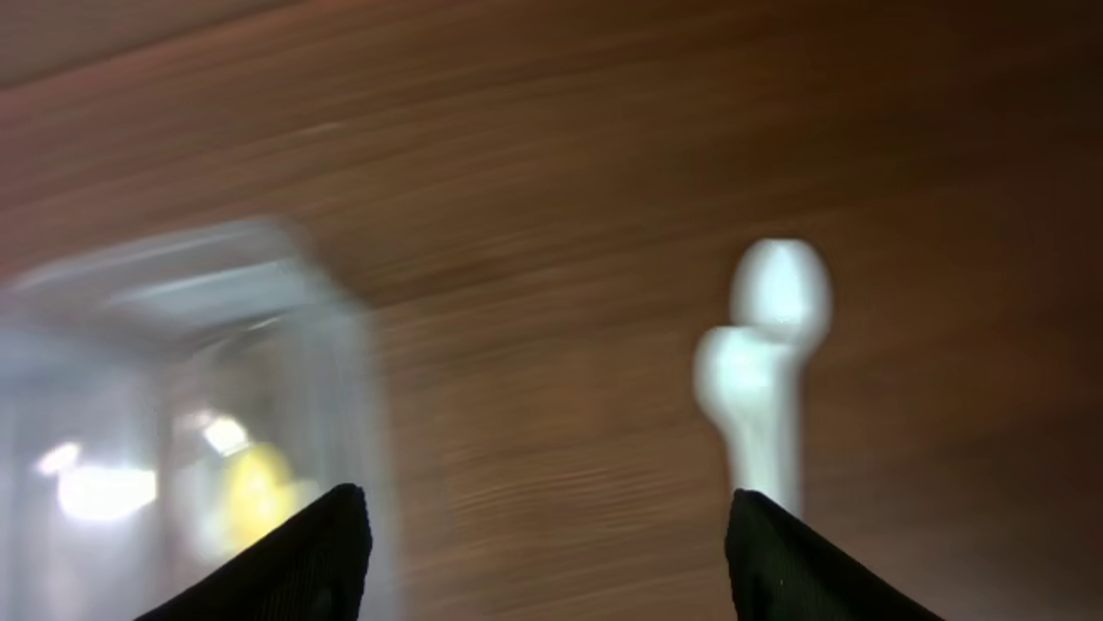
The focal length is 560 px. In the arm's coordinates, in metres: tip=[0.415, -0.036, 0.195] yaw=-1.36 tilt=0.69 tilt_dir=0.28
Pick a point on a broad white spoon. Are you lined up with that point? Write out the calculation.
Broad white spoon: pixel (752, 352)
Where the gripper would land if lowered straight down: (568, 475)
Gap right in the image ≈ 0.097 m
Gap up in the image ≈ 0.063 m
Image right, in the arm's axes = (cos(yaw), sin(yaw)) = (cos(-1.36), sin(-1.36)) = (0.209, -0.978)
Image up, in the arm's axes = (-sin(yaw), cos(yaw)) = (0.978, 0.209)
Move = gap right × image right + gap up × image up = 0.097 × (0.209, -0.978) + 0.063 × (0.978, 0.209) = (0.082, -0.082) m
New position = tip + move = (0.415, -0.036) + (0.082, -0.082) = (0.497, -0.118) m
Distance to move = √(0.082² + (-0.082)²) = 0.116 m
Lined up (within 0.02 m)? 0.116 ≥ 0.02, so no
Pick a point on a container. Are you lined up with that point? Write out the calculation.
Container: pixel (185, 345)
Where the gripper would land if lowered straight down: (568, 475)
Gap right in the image ≈ -0.222 m
Gap up in the image ≈ 0.068 m
Image right, in the arm's axes = (cos(yaw), sin(yaw)) = (cos(-1.36), sin(-1.36)) = (0.209, -0.978)
Image up, in the arm's axes = (-sin(yaw), cos(yaw)) = (0.978, 0.209)
Move = gap right × image right + gap up × image up = -0.222 × (0.209, -0.978) + 0.068 × (0.978, 0.209) = (0.020, 0.231) m
New position = tip + move = (0.415, -0.036) + (0.020, 0.231) = (0.435, 0.195) m
Distance to move = √(0.020² + 0.231²) = 0.232 m
Lined up (within 0.02 m)? 0.232 ≥ 0.02, so no
